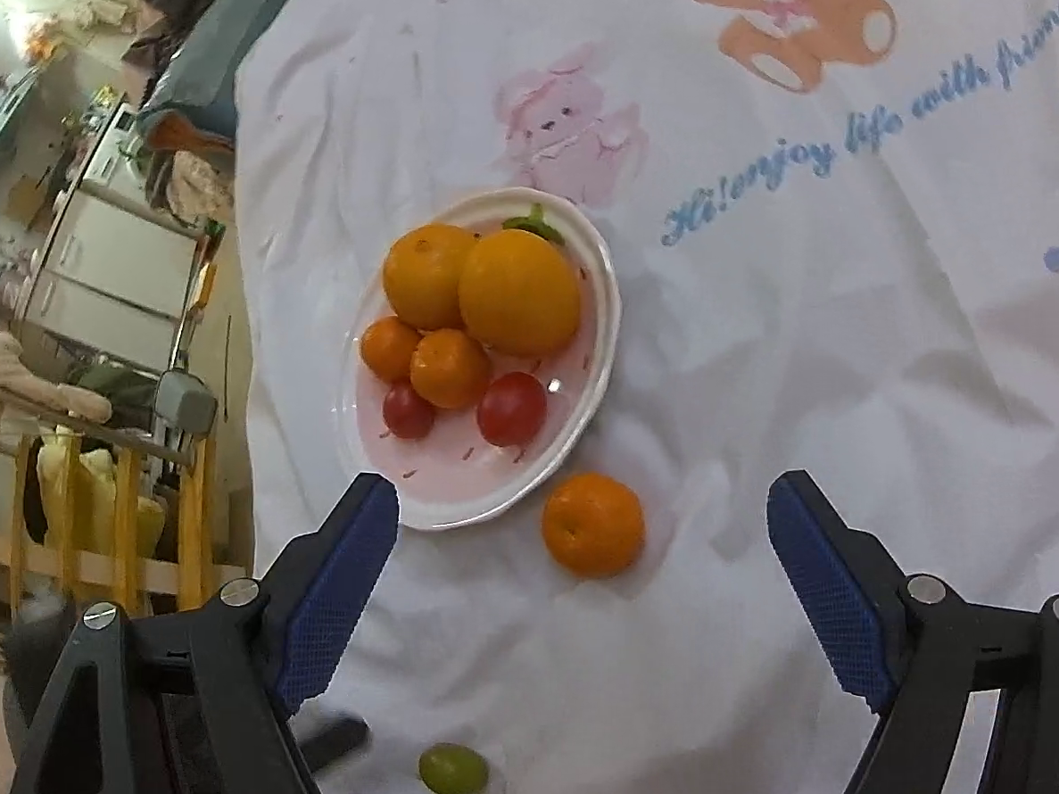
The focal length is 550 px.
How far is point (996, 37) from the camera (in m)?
0.18
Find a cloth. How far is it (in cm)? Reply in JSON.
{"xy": [963, 240], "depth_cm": 17.9}
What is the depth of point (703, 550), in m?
0.20
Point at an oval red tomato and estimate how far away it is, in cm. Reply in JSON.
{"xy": [512, 406], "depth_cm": 25.8}
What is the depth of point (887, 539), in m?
0.17
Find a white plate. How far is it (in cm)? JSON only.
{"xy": [452, 478], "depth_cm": 28.2}
